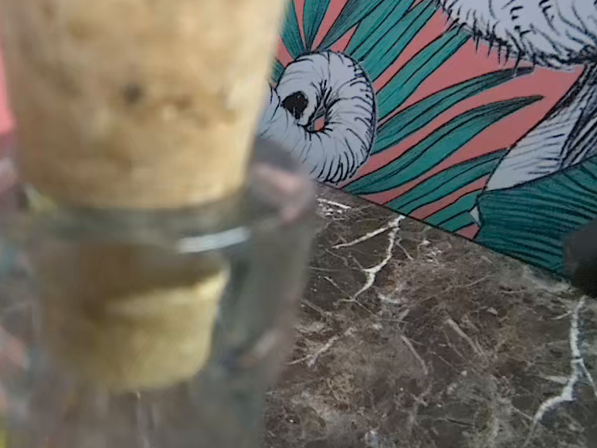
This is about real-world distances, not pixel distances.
- est. distance the point at (x=393, y=131) to the point at (x=347, y=260): 22.3 centimetres
- est. distance the point at (x=267, y=444) to the point at (x=418, y=398): 12.8 centimetres
- est. distance the point at (x=312, y=72) to the point at (x=494, y=61): 21.4 centimetres
